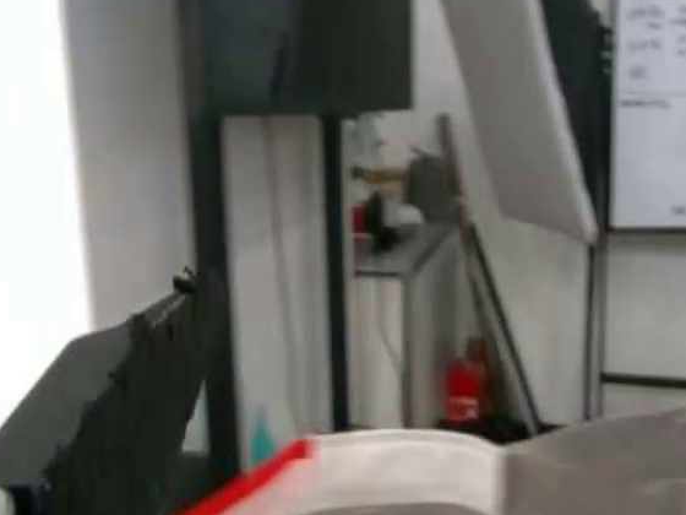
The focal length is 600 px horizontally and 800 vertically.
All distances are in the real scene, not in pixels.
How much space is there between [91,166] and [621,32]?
81.86 inches

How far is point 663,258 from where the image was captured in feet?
8.074

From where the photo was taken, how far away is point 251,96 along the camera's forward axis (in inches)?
34.60

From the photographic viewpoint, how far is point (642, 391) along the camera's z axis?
99.62 inches

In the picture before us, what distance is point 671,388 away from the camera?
2.478 metres

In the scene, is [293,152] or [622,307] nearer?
[293,152]

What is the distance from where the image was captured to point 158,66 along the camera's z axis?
2.938ft

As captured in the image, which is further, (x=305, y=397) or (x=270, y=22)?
(x=305, y=397)

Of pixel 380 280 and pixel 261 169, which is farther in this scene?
pixel 380 280

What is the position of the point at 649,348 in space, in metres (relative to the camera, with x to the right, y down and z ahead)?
(1.391, 0.307, 2.538)

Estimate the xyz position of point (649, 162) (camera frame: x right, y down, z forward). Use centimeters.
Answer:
(123.7, -29.3, 227.4)

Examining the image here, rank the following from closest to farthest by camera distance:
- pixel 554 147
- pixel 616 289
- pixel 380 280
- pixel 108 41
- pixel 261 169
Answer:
pixel 108 41
pixel 261 169
pixel 554 147
pixel 380 280
pixel 616 289

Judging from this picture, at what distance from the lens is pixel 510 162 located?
1.676 meters

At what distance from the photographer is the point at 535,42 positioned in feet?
4.537

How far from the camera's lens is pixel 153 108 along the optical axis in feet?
2.925

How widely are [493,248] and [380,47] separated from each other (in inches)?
62.76

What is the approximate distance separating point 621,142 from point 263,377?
1.784m

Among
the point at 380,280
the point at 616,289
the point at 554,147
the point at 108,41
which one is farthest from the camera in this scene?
the point at 616,289

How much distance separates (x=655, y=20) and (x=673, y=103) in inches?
9.89

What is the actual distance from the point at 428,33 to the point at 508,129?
3.820 feet

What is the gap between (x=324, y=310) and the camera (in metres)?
1.387

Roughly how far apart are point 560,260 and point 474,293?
40.6 cm

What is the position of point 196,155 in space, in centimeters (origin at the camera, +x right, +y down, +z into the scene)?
(-20.0, -10.8, 87.2)
